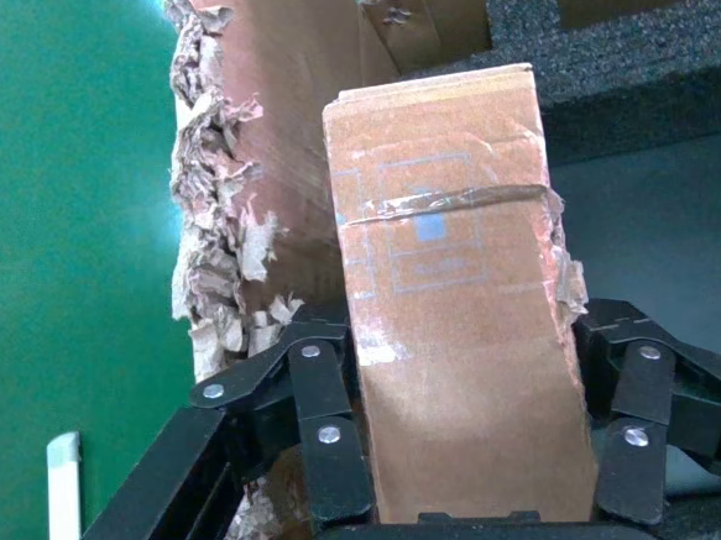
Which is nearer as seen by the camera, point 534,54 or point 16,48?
point 534,54

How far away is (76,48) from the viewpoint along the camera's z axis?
1.535 feet

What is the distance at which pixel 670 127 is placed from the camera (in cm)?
36.7

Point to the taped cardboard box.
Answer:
(450, 315)

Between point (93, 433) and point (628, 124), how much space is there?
45.2cm

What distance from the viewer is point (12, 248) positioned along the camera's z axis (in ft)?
1.532

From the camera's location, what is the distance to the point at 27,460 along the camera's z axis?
17.40 inches

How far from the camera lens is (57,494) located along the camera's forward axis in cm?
42.9

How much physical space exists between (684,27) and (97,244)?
436mm

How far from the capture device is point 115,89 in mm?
452

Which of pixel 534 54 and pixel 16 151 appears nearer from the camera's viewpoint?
pixel 534 54

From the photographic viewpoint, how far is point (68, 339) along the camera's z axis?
43.9cm

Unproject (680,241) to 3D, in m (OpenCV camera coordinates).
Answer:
(0.245, -0.022, 0.388)

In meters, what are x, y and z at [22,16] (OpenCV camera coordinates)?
(-0.288, -0.218, 0.490)

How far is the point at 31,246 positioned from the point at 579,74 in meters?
0.436

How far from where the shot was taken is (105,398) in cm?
42.2

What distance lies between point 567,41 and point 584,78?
0.092 feet
